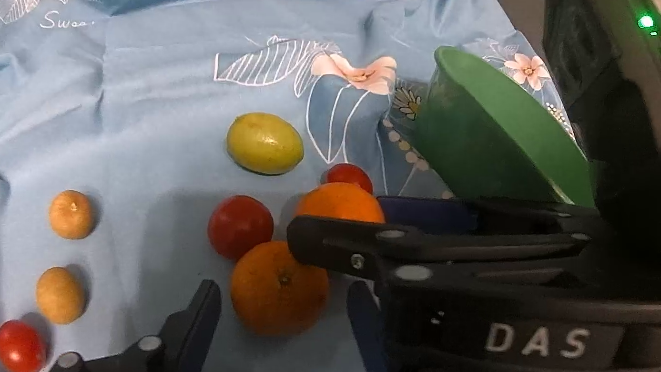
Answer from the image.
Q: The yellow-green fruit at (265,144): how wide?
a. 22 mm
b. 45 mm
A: b.
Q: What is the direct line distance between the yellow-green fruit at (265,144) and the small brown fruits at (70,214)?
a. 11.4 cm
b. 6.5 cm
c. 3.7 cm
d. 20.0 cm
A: a.
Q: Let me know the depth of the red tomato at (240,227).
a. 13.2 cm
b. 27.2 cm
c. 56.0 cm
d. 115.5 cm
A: a.
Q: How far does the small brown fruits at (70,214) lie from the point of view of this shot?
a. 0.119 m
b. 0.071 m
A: a.
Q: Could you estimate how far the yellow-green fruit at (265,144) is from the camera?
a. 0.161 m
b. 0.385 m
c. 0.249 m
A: a.
